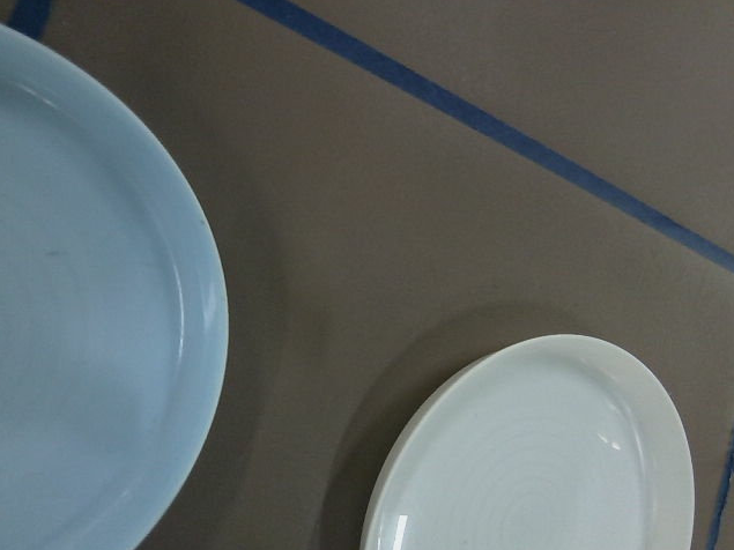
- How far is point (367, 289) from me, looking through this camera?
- From the lens, point (367, 289) is about 22.9 cm away.
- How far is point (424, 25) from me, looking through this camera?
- From the lens, point (424, 25) is about 23.5 cm away.
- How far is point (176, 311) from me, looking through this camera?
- From the lens, point (176, 311) is about 18.3 cm away.
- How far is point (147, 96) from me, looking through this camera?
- From the lens, point (147, 96) is about 18.7 cm away.
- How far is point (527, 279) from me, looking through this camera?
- From the lens, point (527, 279) is about 26.5 cm away.
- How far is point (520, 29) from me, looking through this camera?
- From the lens, point (520, 29) is about 25.7 cm away.
